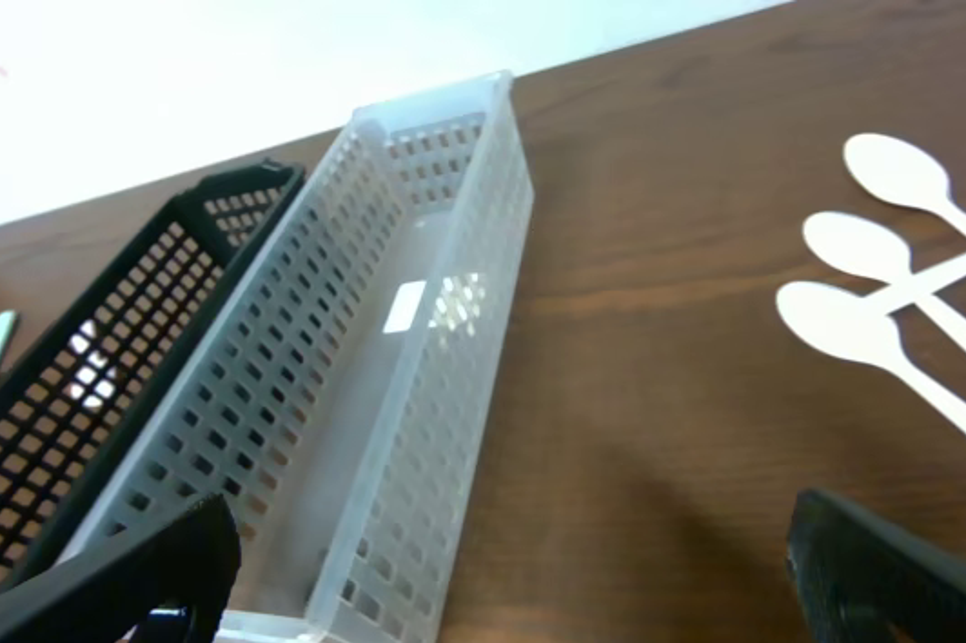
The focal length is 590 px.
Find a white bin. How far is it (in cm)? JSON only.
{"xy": [318, 418], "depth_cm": 34.2}
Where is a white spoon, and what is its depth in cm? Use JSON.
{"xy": [896, 171], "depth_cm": 32.8}
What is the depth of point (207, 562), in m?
0.088
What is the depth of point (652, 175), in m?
0.400
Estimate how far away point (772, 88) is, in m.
0.425
